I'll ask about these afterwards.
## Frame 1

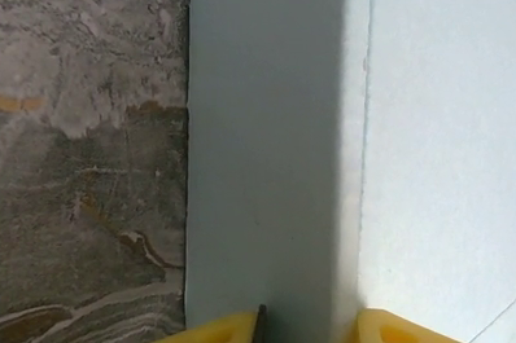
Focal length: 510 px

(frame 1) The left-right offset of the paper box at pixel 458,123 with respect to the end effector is 1.4 inches to the right.
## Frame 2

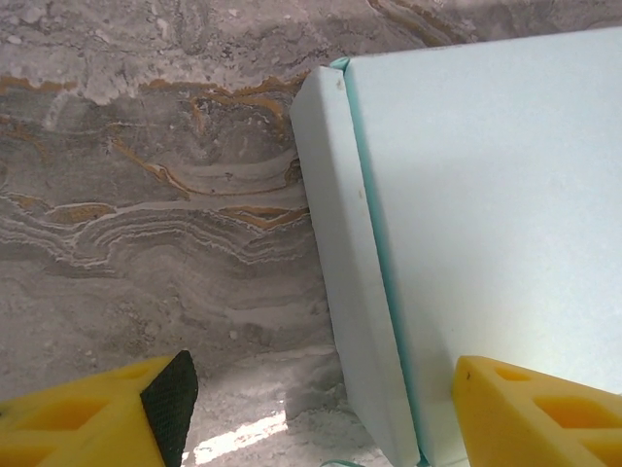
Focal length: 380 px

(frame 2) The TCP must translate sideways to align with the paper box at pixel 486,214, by 1.7 inches to the right.
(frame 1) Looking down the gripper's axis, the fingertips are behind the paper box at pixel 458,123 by 1.5 inches.
